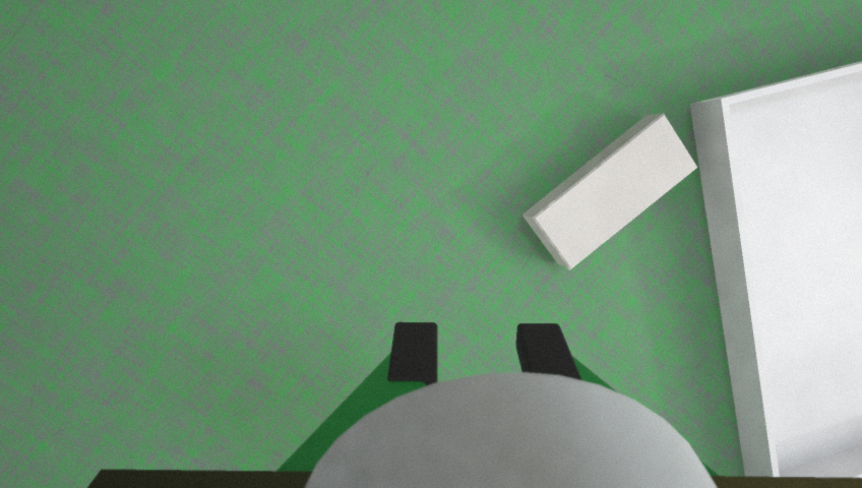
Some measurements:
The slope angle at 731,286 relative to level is 90°.
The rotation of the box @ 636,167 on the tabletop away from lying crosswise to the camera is 38°.
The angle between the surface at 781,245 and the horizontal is 0°.
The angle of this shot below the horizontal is 78°.
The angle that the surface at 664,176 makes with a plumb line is 90°.
